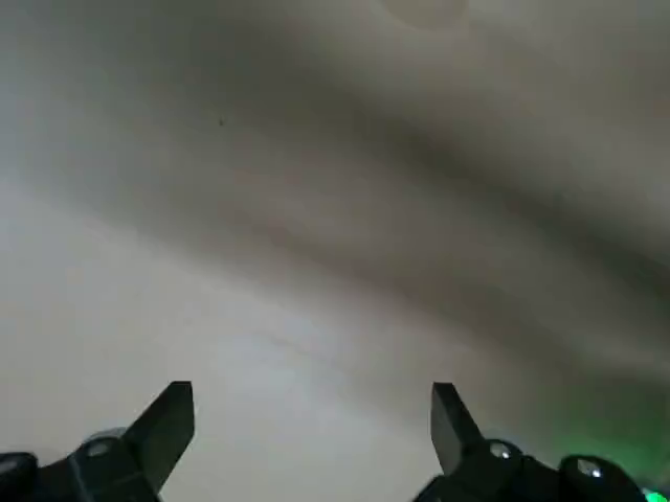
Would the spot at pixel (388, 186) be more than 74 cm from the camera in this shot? no
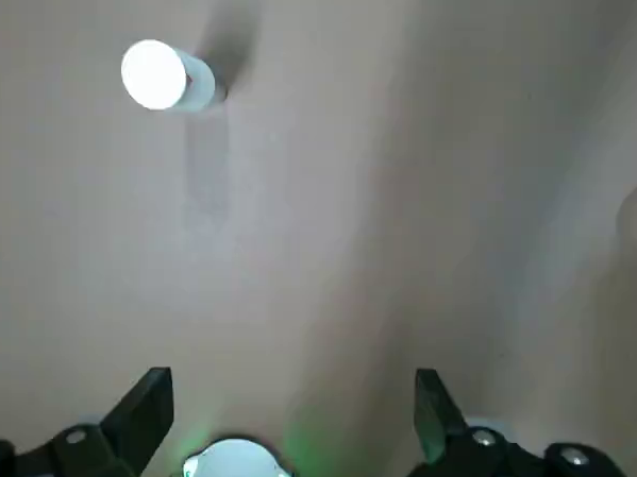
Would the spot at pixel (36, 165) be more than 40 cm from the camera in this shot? yes
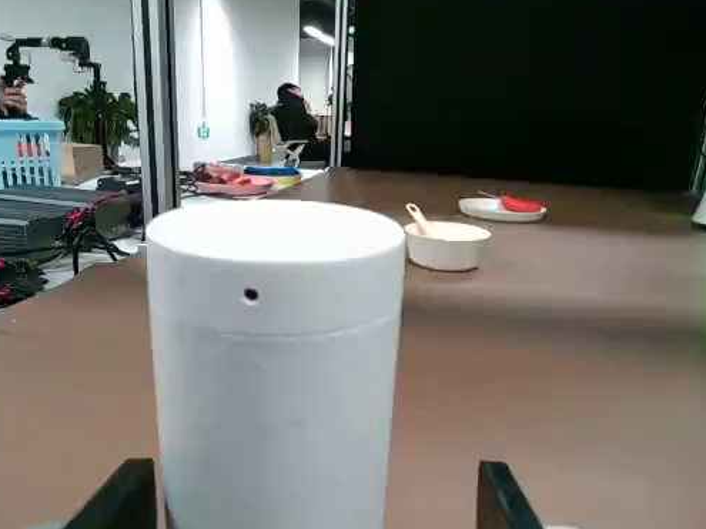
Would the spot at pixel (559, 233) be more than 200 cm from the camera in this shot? no
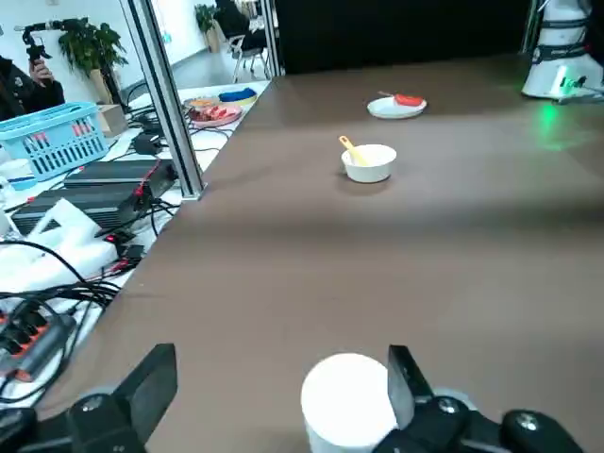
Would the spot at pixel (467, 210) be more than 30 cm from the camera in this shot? yes
